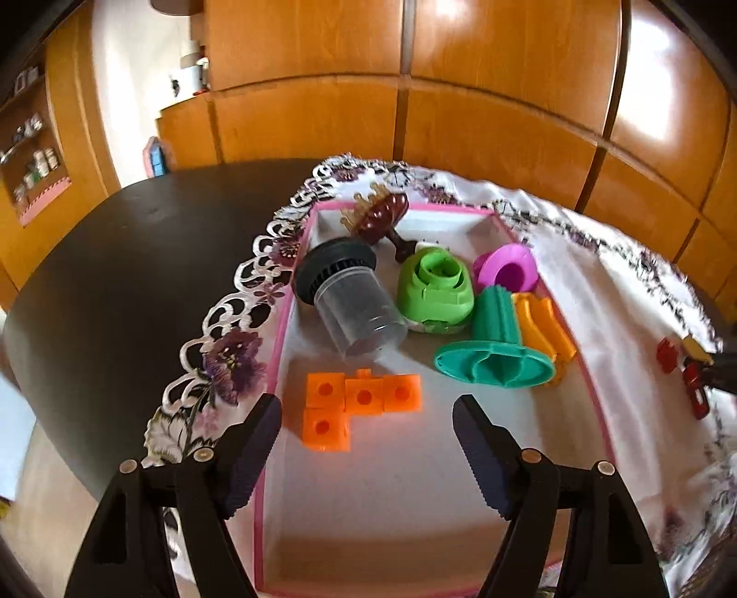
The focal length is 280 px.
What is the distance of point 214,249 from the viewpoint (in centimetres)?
26.9

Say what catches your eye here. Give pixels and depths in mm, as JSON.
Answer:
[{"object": "pink-rimmed tray", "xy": [281, 322], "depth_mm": 167}]

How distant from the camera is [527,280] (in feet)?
0.63

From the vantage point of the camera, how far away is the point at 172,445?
0.445 feet

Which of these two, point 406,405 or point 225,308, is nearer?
point 406,405

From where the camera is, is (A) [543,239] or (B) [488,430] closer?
(B) [488,430]

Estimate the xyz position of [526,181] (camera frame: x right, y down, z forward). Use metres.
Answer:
(0.302, -0.263, 0.423)

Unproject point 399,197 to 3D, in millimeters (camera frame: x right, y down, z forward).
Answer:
(27, -101, 214)

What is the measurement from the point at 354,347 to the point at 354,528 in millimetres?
99

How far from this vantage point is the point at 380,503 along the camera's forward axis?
124 mm

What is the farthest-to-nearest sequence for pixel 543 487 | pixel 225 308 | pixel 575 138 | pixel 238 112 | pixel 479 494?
pixel 238 112 → pixel 575 138 → pixel 225 308 → pixel 479 494 → pixel 543 487

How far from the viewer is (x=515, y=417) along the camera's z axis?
15.4cm

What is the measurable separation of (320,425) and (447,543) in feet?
0.31

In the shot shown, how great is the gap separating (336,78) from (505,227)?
1.281 feet

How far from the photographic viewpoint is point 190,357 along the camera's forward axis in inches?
7.11

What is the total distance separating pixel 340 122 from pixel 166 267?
1.255 feet

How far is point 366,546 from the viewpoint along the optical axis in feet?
0.35

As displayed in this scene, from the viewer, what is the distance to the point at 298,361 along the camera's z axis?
0.580 feet
